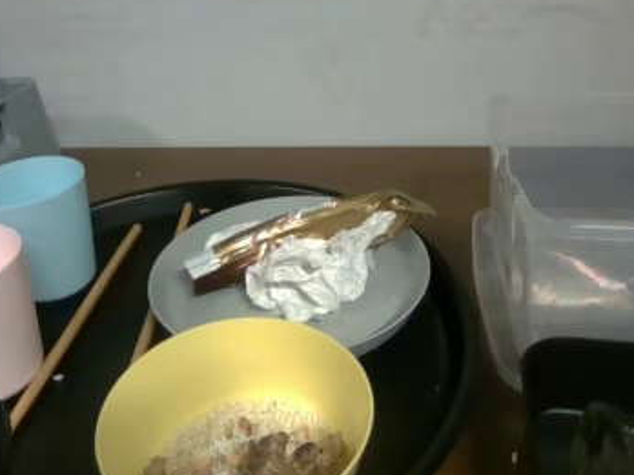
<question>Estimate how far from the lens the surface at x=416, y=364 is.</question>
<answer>34.6cm.</answer>
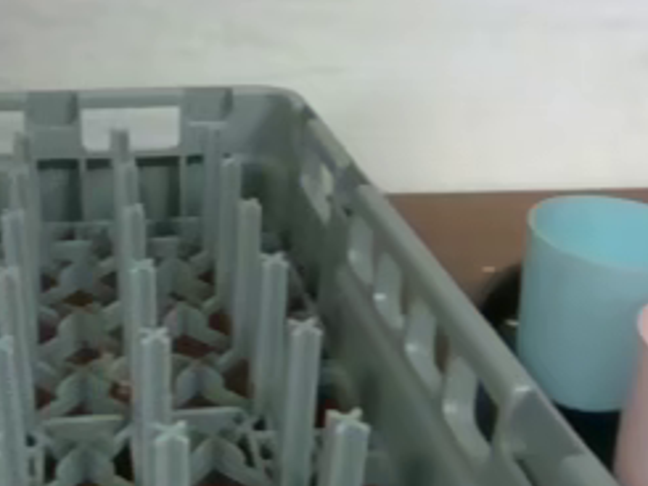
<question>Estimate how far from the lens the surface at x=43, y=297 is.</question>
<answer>45.1cm.</answer>
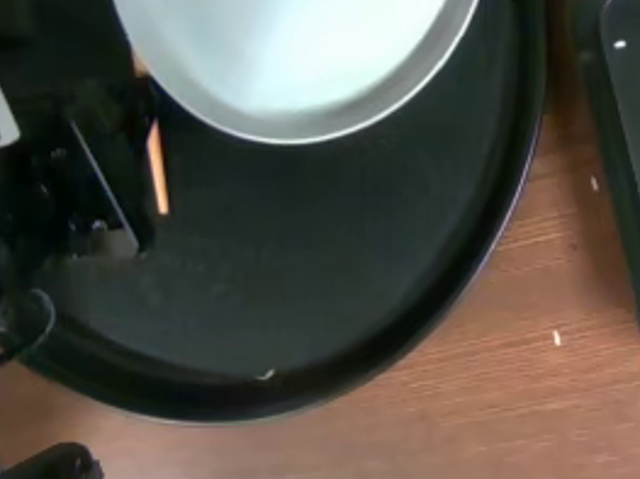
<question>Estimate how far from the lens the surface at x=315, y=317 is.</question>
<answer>39.6cm.</answer>
